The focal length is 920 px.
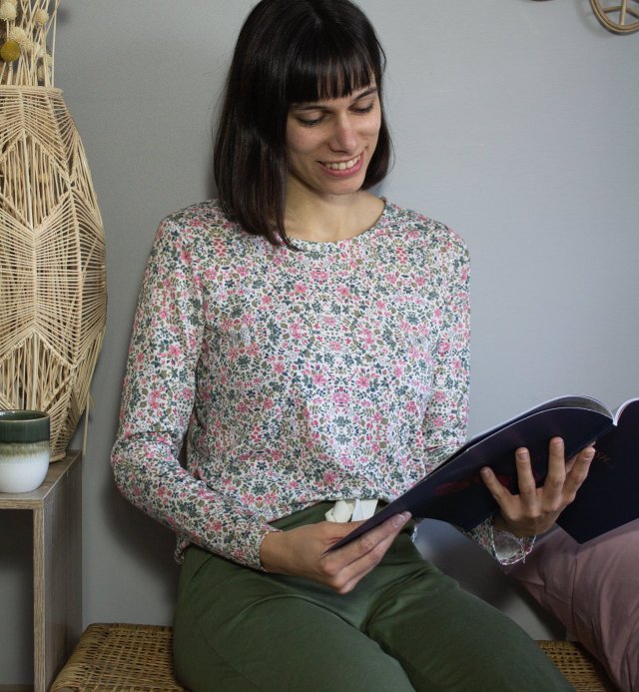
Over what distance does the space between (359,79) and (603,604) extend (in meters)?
0.78

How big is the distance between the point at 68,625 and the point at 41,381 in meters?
0.39

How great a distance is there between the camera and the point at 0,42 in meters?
1.30

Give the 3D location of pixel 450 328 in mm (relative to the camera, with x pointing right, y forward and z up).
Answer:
(200, 1408, 27)

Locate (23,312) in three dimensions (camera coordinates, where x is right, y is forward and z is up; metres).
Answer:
(-0.41, 1.27, 0.05)

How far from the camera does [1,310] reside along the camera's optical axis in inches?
49.9

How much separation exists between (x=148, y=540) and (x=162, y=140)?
0.68 m

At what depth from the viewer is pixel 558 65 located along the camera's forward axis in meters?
1.55

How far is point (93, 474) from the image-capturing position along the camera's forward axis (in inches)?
62.3

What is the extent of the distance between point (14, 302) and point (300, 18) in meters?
0.54

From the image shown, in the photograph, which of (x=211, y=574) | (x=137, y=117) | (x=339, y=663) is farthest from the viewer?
(x=137, y=117)

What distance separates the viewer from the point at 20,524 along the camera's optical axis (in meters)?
1.60

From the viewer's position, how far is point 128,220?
5.06 feet

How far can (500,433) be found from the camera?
3.18 ft

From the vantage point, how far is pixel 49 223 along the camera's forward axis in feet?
4.19

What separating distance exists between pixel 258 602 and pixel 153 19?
0.94 meters

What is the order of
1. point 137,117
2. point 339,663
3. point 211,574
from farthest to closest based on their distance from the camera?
1. point 137,117
2. point 211,574
3. point 339,663

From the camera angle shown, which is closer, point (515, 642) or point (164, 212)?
point (515, 642)

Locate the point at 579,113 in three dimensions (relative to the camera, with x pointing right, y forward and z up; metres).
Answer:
(0.44, 1.57, 0.39)

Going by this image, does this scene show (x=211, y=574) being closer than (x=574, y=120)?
Yes

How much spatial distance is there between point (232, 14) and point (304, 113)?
36 centimetres

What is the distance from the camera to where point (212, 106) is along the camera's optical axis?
4.99 ft

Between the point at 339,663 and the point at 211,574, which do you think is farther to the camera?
the point at 211,574
